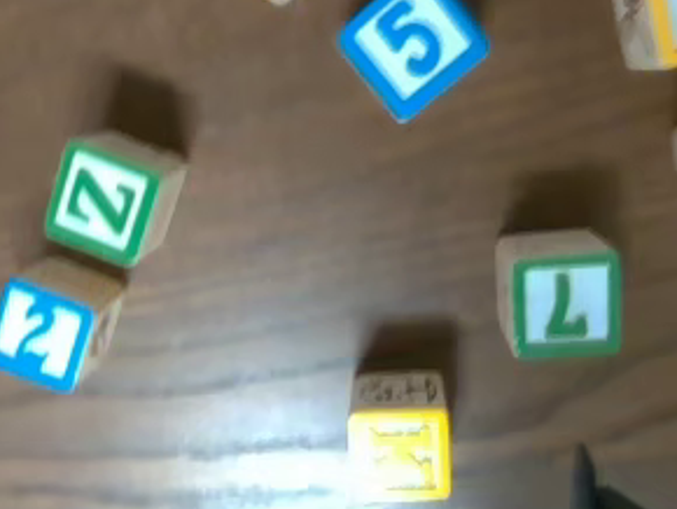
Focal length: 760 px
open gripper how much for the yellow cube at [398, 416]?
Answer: Around 3.0 centimeters, I'd say.
